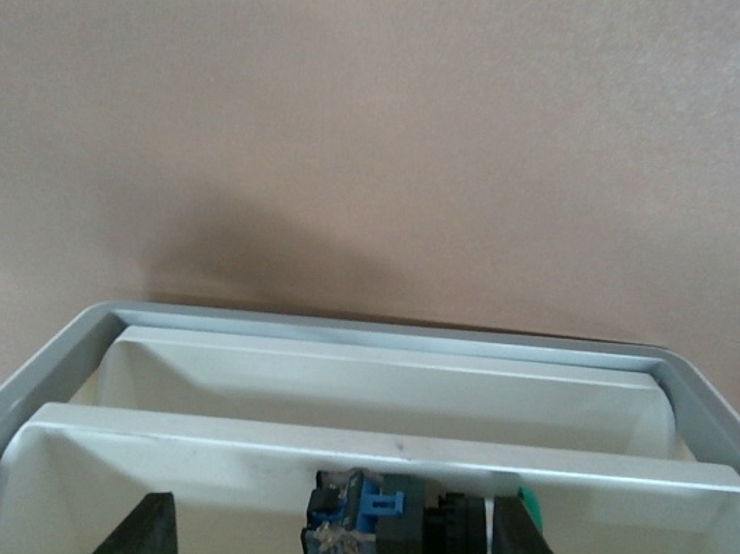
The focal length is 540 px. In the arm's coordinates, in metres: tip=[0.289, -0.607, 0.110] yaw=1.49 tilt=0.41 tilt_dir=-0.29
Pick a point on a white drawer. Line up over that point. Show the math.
White drawer: at (378, 449)
Going straight down, the gripper lands at: (334, 525)
Error right in the image ≈ 0.011 m
Error up in the image ≈ 0.007 m
Image right, in the arm's axes = (cos(yaw), sin(yaw)) = (cos(1.49), sin(1.49)) = (0.081, 0.997)
Image up, in the arm's axes = (-sin(yaw), cos(yaw)) = (-0.997, 0.081)
Move = error right × image right + error up × image up = 0.011 × (0.081, 0.997) + 0.007 × (-0.997, 0.081) = (-0.006, 0.012) m
Goal = tip + move = (0.289, -0.607) + (-0.006, 0.012) = (0.283, -0.595) m
Length of the move = √((-0.006)² + 0.012²) = 0.013 m
Already lined up (within 0.02 m)? 0.013 < 0.02, so yes
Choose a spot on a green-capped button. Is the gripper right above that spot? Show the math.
Green-capped button: at (393, 531)
Going straight down, the gripper lands at: (334, 525)
Error right in the image ≈ 0.018 m
Error up in the image ≈ -0.007 m
Image right, in the arm's axes = (cos(yaw), sin(yaw)) = (cos(1.49), sin(1.49)) = (0.081, 0.997)
Image up, in the arm's axes = (-sin(yaw), cos(yaw)) = (-0.997, 0.081)
Move = error right × image right + error up × image up = 0.018 × (0.081, 0.997) + (-0.007) × (-0.997, 0.081) = (0.008, 0.017) m
Goal = tip + move = (0.289, -0.607) + (0.008, 0.017) = (0.297, -0.590) m
Length of the move = √(0.008² + 0.017²) = 0.019 m
Lined up (within 0.02 m)? 0.019 < 0.02, so yes
